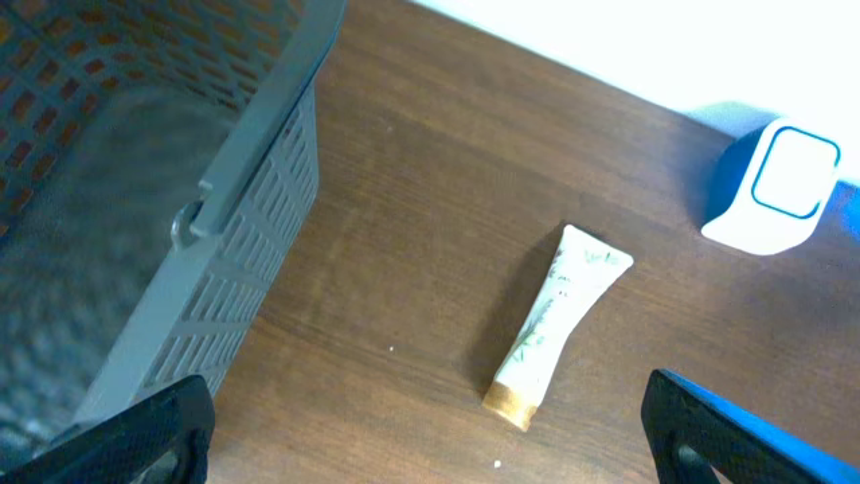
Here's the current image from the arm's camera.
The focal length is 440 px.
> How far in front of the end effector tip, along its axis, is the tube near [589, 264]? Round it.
33 cm
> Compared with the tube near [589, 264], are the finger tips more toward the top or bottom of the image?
Bottom
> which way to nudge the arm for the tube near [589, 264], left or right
Right
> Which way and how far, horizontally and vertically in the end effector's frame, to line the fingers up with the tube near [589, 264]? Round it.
Right by 16 cm, down by 15 cm
